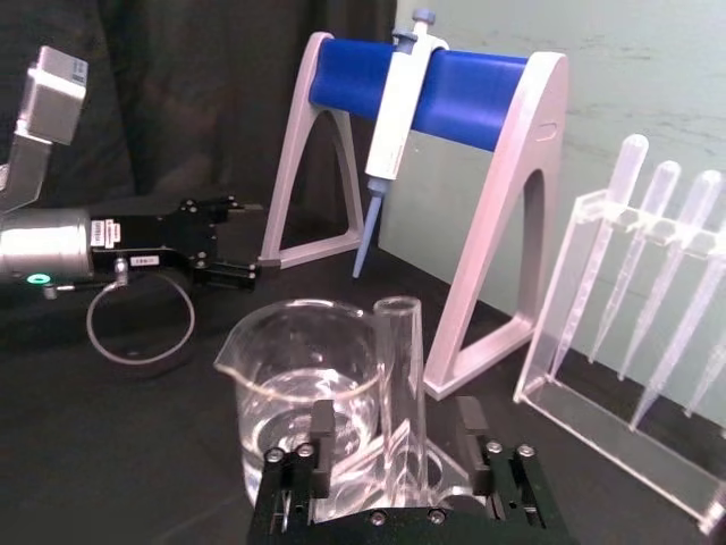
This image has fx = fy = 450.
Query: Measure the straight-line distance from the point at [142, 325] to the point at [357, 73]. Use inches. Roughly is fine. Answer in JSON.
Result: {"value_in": 13}
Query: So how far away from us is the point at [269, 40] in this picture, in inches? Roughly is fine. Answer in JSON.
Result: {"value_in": 31}
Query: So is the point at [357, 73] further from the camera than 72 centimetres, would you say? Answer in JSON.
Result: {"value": false}
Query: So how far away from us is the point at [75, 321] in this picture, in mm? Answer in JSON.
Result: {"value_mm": 450}
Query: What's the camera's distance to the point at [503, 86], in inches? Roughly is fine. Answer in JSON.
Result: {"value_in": 13}
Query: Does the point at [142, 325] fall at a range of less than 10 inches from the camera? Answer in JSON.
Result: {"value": false}
